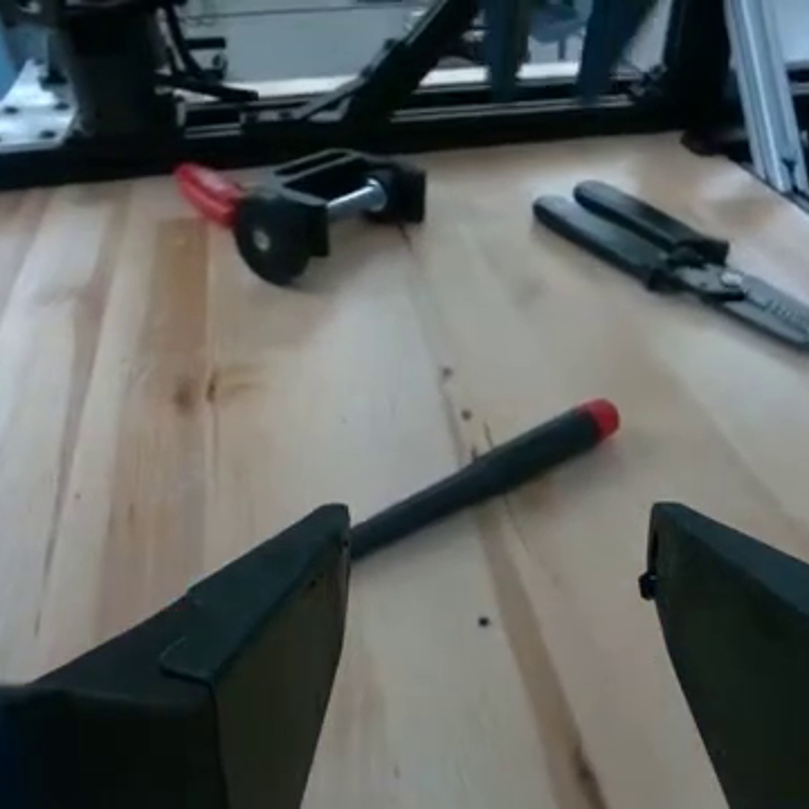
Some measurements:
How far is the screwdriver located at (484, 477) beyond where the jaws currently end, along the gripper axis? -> About 11 cm.
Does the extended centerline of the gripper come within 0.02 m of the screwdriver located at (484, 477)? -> No.
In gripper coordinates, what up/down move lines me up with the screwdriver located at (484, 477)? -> Down by 4 cm.
